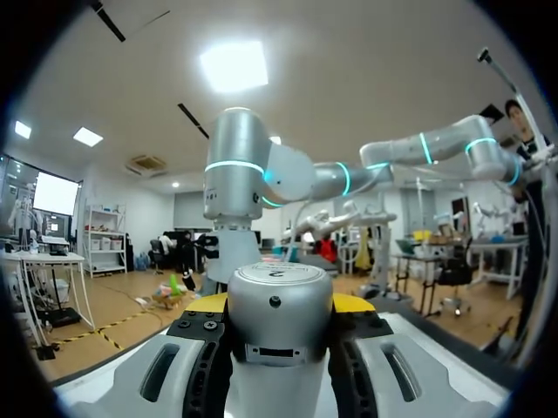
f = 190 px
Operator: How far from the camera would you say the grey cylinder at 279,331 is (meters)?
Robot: 0.07 meters
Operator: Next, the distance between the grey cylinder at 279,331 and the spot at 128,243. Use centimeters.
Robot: 530 centimeters
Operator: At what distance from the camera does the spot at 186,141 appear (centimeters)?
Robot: 269 centimeters
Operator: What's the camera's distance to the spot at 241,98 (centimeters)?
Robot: 192 centimeters
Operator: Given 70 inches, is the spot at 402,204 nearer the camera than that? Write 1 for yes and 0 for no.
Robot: 0
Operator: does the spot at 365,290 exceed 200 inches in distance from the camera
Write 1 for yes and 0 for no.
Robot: 0
